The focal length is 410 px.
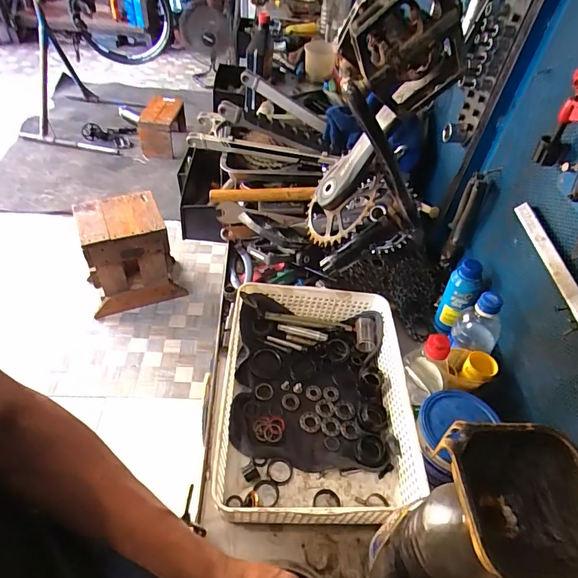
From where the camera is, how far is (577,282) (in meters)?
0.463

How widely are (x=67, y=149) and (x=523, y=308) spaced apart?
2686mm

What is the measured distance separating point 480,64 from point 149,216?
124.4cm

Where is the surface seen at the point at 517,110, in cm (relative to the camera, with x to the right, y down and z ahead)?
(33.2, -25.9, 60.0)

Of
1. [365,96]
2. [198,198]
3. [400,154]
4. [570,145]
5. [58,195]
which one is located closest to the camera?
[365,96]

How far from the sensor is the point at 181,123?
8.818ft

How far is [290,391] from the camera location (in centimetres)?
62.1

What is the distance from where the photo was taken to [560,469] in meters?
0.273

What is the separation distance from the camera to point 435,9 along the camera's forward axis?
0.371 m

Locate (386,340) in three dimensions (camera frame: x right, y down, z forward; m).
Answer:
(0.154, 0.081, 0.654)

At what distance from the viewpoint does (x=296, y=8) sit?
73.91 inches

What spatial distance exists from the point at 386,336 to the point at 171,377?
113.4cm

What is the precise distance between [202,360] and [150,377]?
20.8 cm

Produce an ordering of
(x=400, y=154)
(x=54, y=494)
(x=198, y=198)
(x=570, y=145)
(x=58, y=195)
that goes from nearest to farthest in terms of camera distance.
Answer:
(x=54, y=494) < (x=570, y=145) < (x=400, y=154) < (x=198, y=198) < (x=58, y=195)

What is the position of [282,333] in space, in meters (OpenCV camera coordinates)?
(-0.011, 0.073, 0.679)

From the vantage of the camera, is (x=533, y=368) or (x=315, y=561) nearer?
(x=315, y=561)

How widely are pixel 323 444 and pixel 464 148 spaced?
568 mm

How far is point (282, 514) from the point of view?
1.528 ft

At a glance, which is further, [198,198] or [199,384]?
[199,384]

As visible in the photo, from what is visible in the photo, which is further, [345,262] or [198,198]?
[198,198]

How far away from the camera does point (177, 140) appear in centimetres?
262.5

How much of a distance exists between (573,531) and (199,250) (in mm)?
1932

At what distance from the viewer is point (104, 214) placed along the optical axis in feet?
5.096
